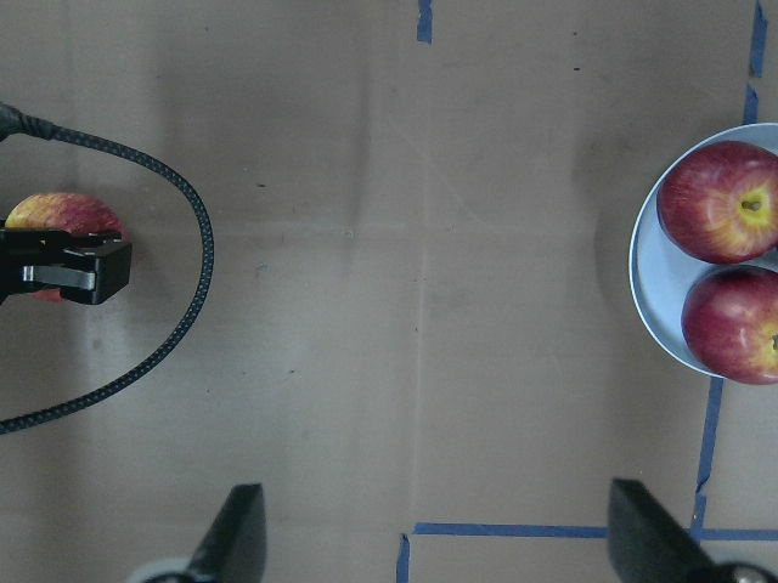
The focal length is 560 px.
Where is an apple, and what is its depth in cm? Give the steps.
Location: (717, 201)
Edges: (717, 142), (717, 262)
Size in the image = 262 − 142 = 120 px
True size ≈ 7.6 cm
Distance from the camera = focal length × true size ÷ size in the image = 560 × 7.6 ÷ 120 = 35.5 cm
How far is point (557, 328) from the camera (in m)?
0.426
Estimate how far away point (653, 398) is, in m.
0.435
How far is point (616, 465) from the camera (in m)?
0.444
